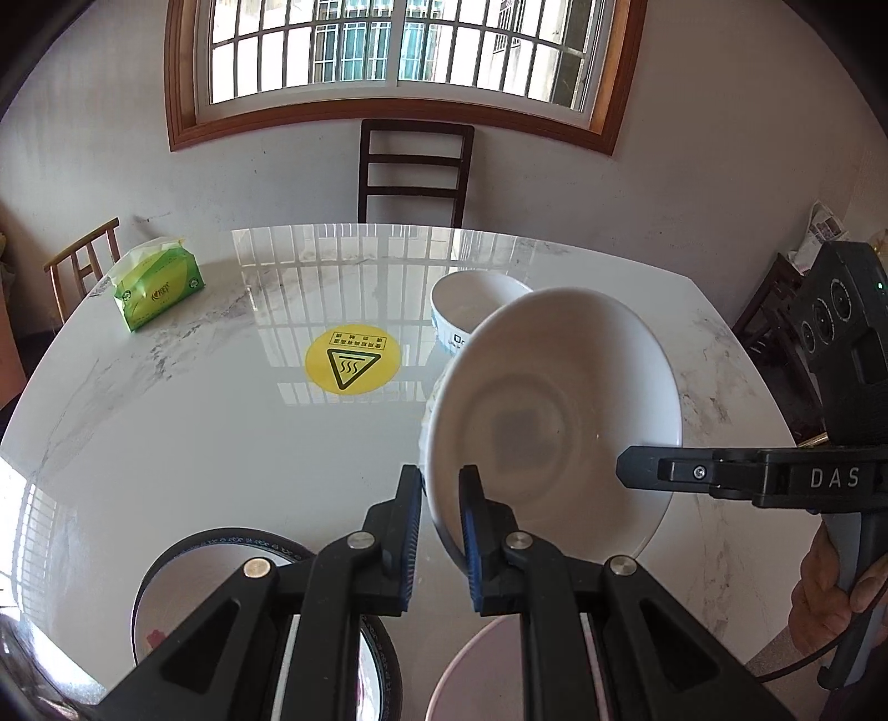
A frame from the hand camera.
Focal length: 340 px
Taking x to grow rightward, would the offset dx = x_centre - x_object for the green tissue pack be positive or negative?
positive
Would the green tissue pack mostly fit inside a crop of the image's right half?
no
